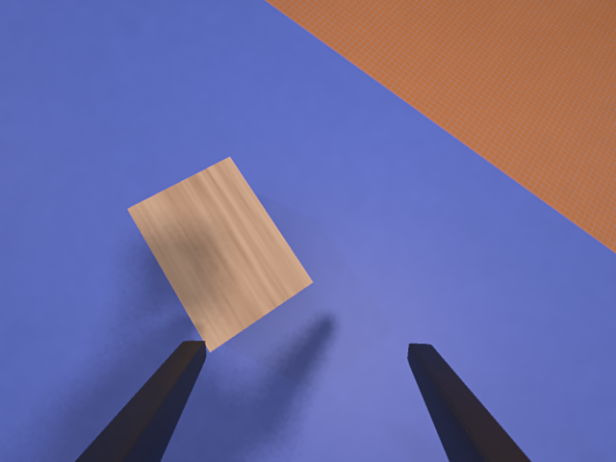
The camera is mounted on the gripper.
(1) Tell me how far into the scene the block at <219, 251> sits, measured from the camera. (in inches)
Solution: 5 inches, roughly.
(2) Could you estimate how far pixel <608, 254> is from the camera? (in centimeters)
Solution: Close to 20 centimeters.
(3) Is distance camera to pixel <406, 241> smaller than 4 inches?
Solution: no
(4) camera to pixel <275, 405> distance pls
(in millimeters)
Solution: Estimated at 152 millimeters.
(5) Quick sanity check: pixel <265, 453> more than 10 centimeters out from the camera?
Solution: yes
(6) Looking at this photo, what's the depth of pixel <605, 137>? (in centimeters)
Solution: It's roughly 117 centimeters from the lens.
